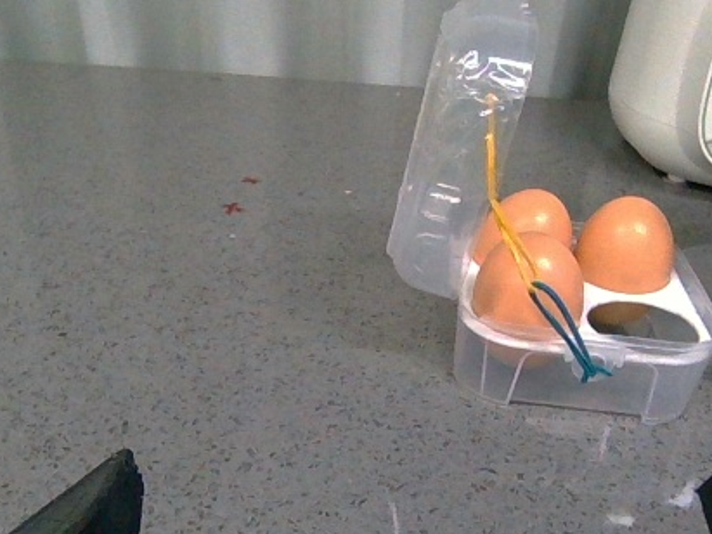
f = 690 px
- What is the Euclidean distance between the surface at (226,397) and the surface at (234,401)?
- 4 mm.
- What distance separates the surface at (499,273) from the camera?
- 262 mm.
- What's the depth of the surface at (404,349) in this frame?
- 304 mm.
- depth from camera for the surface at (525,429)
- 260 mm.
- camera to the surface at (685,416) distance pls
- 271 mm.
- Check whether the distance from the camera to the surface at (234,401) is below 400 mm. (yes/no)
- Yes.
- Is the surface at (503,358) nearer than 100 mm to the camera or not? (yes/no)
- No.
